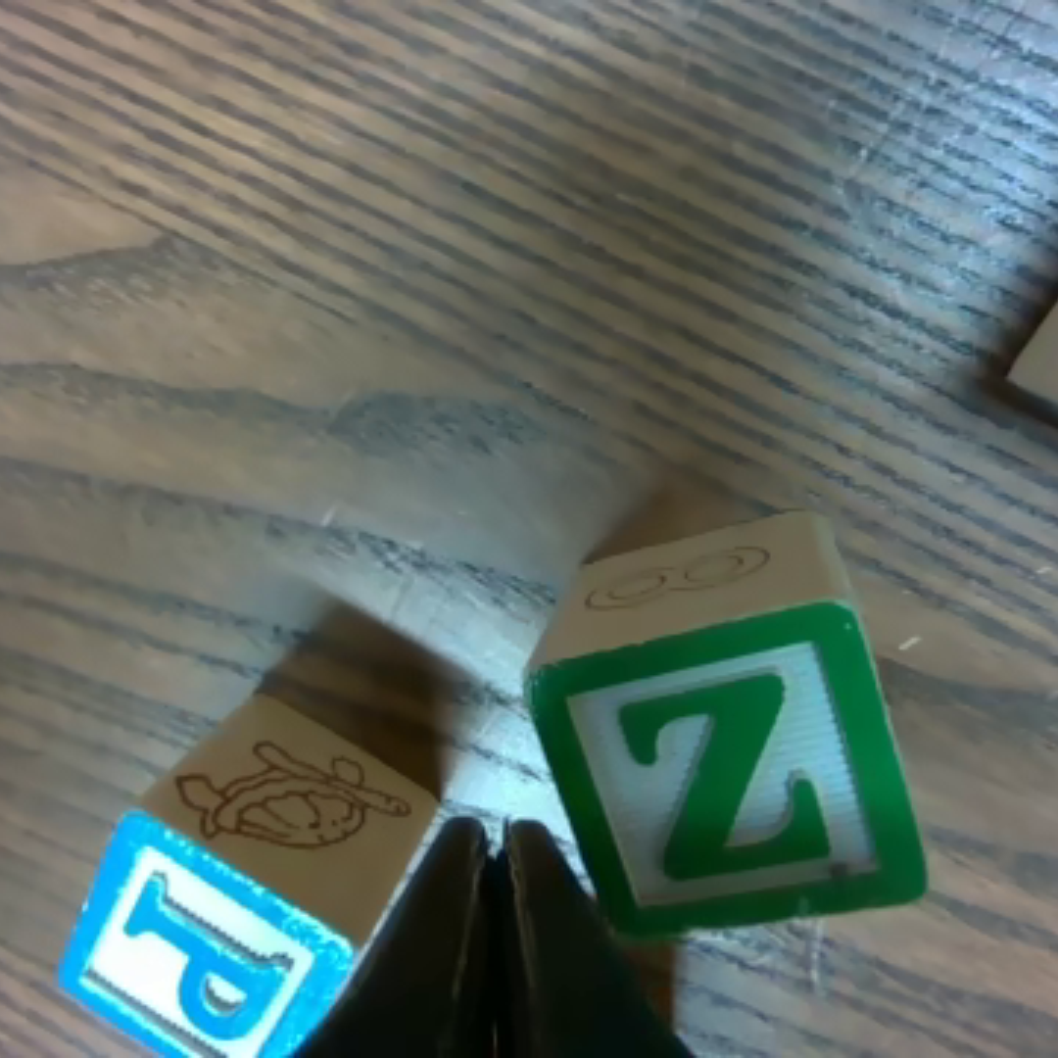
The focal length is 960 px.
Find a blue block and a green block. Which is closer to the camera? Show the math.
Blue block: pixel (201, 965), depth ≈ 10.6 cm
Green block: pixel (706, 695), depth ≈ 8.4 cm
Comparison: 8.4 < 10.6
Answer: green block
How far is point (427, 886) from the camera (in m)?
0.077
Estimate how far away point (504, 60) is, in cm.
10.3
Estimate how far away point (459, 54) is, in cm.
10.4
